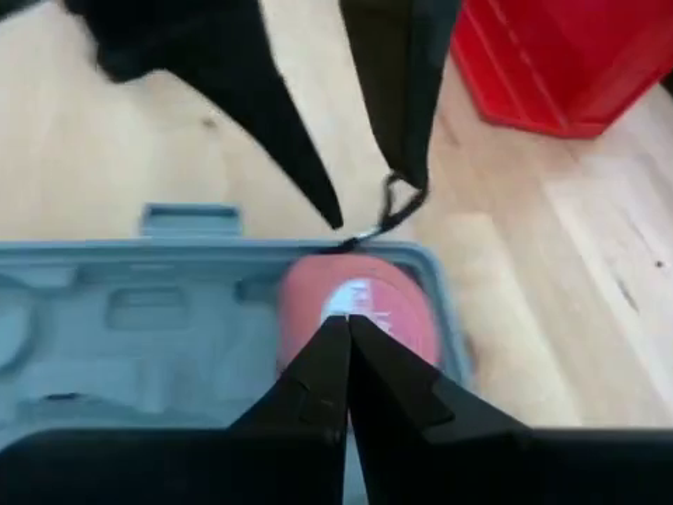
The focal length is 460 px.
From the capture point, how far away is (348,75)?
286 mm

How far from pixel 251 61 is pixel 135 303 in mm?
122

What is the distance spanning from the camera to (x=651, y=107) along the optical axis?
1.073ft

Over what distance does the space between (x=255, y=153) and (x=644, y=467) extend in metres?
0.22

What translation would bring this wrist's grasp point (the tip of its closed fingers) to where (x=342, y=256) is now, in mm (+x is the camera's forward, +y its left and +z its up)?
(53, 0, 18)

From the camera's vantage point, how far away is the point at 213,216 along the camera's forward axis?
20.5 cm

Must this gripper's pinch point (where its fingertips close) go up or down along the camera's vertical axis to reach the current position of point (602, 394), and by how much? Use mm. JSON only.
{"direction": "down", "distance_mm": 42}

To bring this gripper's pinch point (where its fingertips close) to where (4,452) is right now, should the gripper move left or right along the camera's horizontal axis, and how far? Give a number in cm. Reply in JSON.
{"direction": "left", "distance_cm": 2.7}

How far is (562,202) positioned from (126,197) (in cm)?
23.1

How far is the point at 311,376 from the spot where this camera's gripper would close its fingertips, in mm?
38

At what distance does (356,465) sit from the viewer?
15.9 centimetres

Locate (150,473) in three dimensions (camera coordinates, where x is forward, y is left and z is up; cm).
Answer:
(3.4, 1.4, -1.7)

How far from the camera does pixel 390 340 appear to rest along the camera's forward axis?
0.297 ft

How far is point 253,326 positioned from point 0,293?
0.10m

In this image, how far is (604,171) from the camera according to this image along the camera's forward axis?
28.2 cm

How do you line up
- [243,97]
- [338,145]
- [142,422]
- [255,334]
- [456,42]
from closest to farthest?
[243,97] < [142,422] < [255,334] < [338,145] < [456,42]

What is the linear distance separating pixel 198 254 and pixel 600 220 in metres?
0.22

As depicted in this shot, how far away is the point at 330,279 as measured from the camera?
154mm

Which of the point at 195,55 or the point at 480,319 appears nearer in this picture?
the point at 195,55

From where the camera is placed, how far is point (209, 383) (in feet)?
0.54

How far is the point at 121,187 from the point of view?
8.31 inches

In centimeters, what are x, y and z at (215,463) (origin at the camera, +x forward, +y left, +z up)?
(3.4, 0.9, -1.6)

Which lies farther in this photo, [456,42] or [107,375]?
[456,42]

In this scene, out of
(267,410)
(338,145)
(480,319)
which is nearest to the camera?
(267,410)

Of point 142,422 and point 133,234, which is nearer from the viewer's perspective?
point 142,422

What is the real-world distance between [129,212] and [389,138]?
13.3 cm

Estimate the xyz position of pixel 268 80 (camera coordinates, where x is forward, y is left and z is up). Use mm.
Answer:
(93, 14, 36)
